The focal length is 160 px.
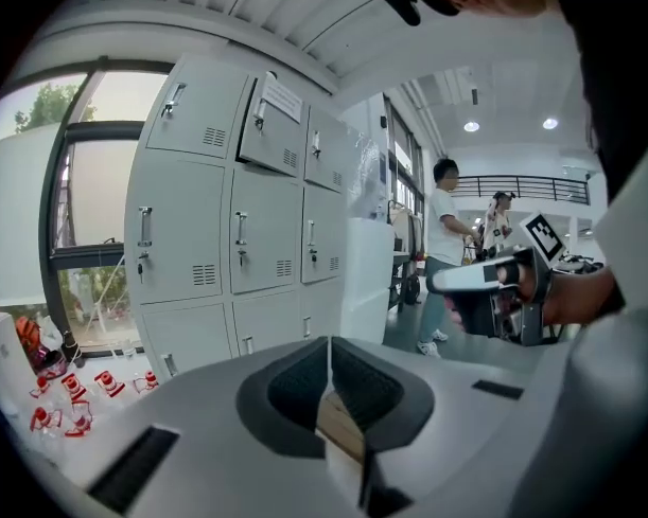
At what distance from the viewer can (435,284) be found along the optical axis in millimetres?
163

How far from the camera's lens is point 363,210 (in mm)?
991

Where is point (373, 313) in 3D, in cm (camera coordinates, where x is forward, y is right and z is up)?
(106.8, 35.1, -38.3)

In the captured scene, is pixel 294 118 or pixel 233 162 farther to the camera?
pixel 294 118

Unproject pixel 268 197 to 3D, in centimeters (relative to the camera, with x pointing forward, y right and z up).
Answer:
(55.0, -20.3, 22.6)

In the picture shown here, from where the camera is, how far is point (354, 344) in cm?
9.3

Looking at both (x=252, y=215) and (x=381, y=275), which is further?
(x=381, y=275)

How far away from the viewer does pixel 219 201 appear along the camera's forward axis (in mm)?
436

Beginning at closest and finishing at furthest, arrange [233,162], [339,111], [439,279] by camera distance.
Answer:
[439,279]
[233,162]
[339,111]

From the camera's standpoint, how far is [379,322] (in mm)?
1146

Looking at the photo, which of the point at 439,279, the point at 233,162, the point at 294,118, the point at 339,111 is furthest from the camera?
the point at 339,111

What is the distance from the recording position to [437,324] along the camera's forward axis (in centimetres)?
105.5

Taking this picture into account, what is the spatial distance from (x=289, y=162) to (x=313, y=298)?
610 mm

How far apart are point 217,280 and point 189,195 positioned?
27.5 centimetres

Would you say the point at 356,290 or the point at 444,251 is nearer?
the point at 356,290

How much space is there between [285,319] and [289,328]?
55 millimetres

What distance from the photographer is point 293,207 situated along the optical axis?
2.059 ft

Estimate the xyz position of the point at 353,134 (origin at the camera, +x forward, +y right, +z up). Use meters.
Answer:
(0.885, 0.193, 0.826)

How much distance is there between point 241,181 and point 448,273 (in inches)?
23.47

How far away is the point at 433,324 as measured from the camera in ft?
3.461

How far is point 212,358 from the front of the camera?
0.447 meters

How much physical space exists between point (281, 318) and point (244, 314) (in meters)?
0.164

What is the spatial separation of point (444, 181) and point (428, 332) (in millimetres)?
1214
